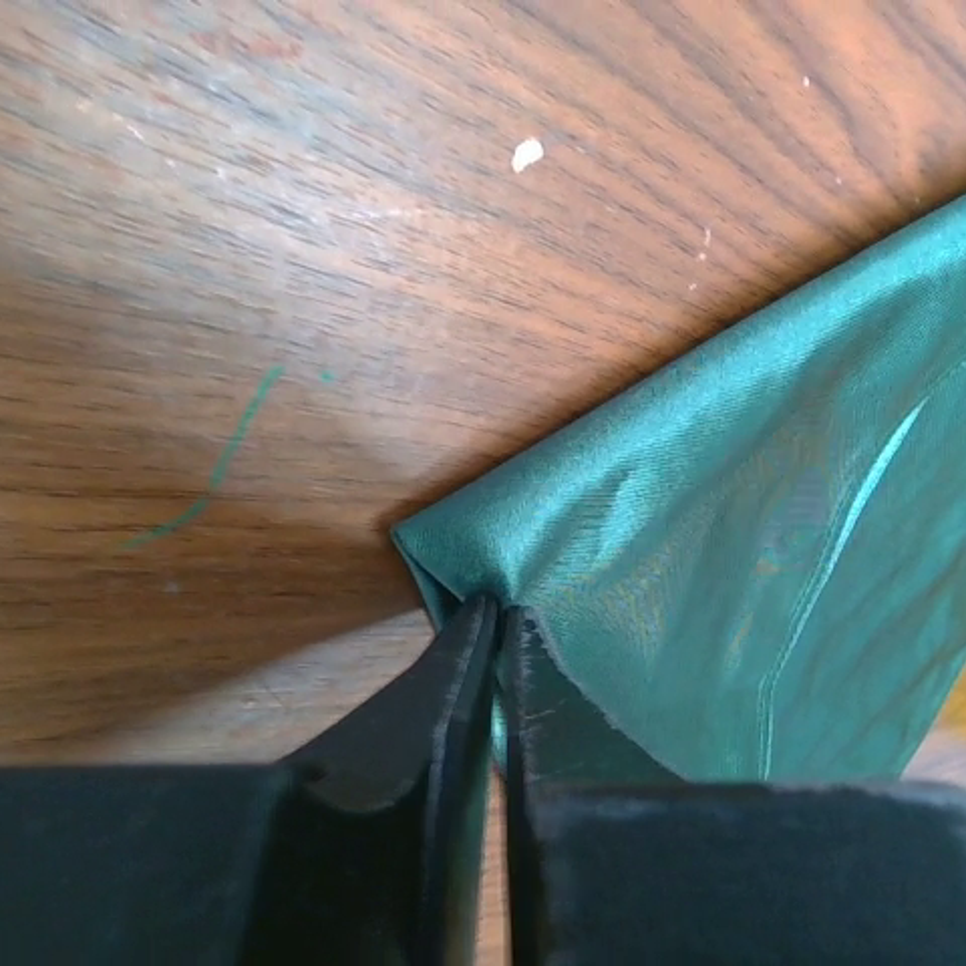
Is the green cloth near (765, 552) on the gripper's line, within 40 mm? Reply YES or NO.
NO

Along the gripper's forward direction, how far do the fingertips have left to the green cloth? Answer in millimetres. Answer in a sentence.
Looking down the gripper's axis, the fingertips are behind the green cloth by 49 mm.

